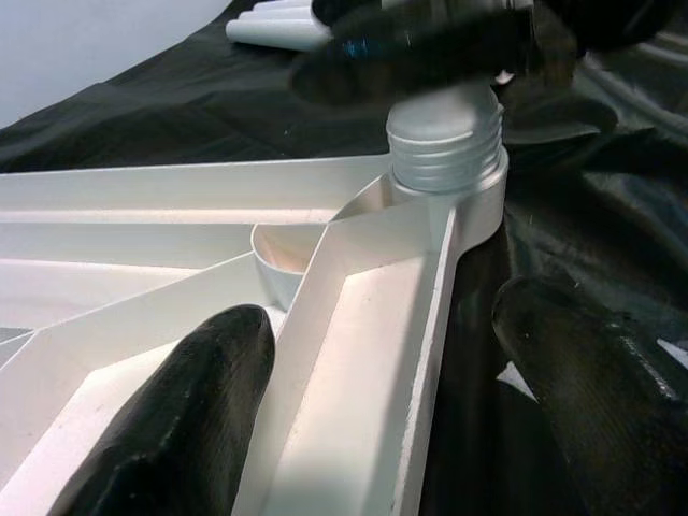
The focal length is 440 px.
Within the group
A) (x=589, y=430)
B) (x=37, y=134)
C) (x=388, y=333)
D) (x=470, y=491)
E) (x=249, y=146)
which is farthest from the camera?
(x=37, y=134)

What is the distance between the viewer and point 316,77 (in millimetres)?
160

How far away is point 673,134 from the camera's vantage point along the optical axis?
0.23m

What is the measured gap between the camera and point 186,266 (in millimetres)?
244

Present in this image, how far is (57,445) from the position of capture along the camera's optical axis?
182 millimetres

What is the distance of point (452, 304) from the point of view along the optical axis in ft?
0.63

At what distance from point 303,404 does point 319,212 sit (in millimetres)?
112

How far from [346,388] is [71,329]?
0.435 feet

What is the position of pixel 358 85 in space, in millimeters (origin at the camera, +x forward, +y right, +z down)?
(157, 3, -63)

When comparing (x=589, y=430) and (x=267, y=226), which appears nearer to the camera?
(x=589, y=430)

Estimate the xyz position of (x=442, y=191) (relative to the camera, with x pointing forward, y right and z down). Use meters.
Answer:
(0.199, 0.042, -0.031)

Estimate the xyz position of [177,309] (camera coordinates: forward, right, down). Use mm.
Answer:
(205, -81, 23)

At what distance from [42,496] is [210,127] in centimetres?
29.9

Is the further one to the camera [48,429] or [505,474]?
[48,429]

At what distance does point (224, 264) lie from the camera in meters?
0.20

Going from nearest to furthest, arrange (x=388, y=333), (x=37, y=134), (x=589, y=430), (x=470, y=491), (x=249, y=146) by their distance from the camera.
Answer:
(x=589, y=430), (x=470, y=491), (x=388, y=333), (x=249, y=146), (x=37, y=134)

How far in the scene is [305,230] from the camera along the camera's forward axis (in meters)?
0.21

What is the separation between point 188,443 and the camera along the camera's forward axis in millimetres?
61

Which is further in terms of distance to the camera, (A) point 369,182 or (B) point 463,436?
(A) point 369,182

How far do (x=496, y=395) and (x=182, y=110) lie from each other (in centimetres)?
39.9

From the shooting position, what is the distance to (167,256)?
0.24 metres

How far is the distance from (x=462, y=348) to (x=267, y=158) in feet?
0.69
